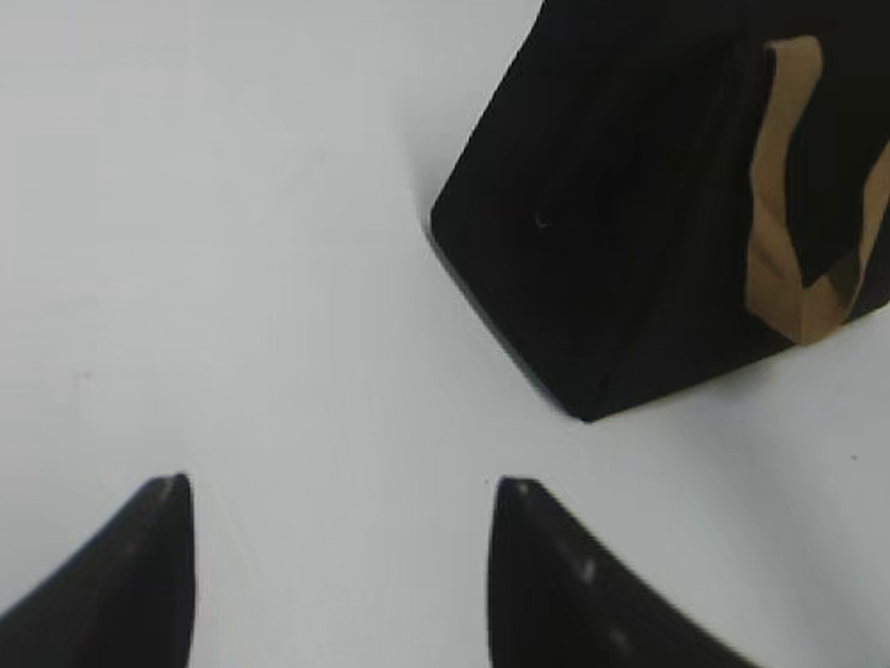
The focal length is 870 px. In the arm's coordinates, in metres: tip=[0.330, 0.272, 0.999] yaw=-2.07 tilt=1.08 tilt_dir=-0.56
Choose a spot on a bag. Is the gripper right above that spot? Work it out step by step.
Bag: at (645, 173)
Going straight down, the gripper lands: below the image
Offset right in the image ≈ 0.139 m
Offset up in the image ≈ 0.227 m
Image right, in the arm's axes = (cos(yaw), sin(yaw)) = (cos(-2.07), sin(-2.07)) = (-0.479, -0.878)
Image up, in the arm's axes = (-sin(yaw), cos(yaw)) = (0.878, -0.479)
Move = offset right × image right + offset up × image up = 0.139 × (-0.479, -0.878) + 0.227 × (0.878, -0.479) = (0.133, -0.231) m
Goal = tip + move = (0.330, 0.272) + (0.133, -0.231) = (0.463, 0.041) m
Distance to move = √(0.133² + (-0.231)²) = 0.267 m
Lined up (within 0.02 m)? 0.267 ≥ 0.02, so no
